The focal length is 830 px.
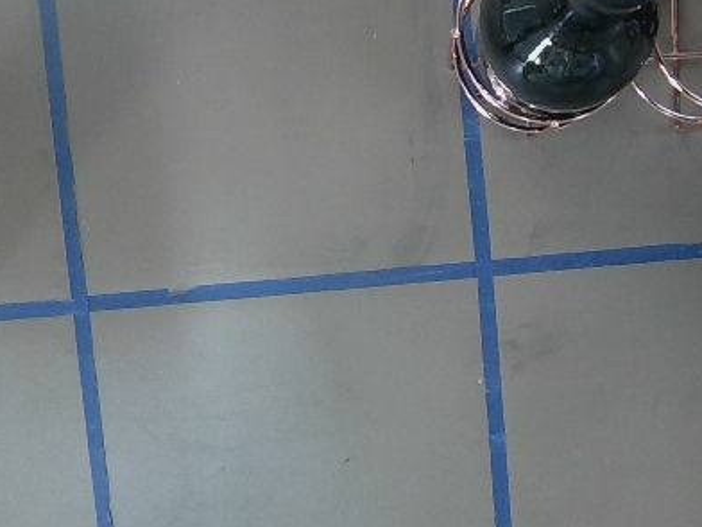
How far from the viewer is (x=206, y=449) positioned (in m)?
0.52

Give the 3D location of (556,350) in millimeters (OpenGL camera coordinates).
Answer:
(123, -52, -487)

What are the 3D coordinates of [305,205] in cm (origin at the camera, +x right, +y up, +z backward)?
(-2.7, 3.5, -49.7)

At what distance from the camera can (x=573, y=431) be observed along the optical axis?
0.49 meters

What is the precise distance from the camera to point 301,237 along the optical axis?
49.9cm

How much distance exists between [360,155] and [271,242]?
0.246ft

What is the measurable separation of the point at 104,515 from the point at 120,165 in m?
0.21

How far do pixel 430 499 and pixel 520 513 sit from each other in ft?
0.18

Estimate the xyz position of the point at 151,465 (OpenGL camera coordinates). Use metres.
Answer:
(-0.121, -0.123, -0.521)

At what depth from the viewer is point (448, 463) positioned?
0.50 meters

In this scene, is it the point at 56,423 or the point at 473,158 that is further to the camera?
the point at 56,423

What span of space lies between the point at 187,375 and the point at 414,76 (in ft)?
0.74

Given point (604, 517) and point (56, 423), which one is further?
point (56, 423)

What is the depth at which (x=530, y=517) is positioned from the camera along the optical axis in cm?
49.7

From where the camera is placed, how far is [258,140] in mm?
497

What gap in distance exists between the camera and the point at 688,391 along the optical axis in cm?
48.0

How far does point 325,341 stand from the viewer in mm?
503

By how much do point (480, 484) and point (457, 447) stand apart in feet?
0.09

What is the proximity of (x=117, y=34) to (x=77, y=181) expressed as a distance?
0.09 meters

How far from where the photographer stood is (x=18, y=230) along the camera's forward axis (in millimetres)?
518
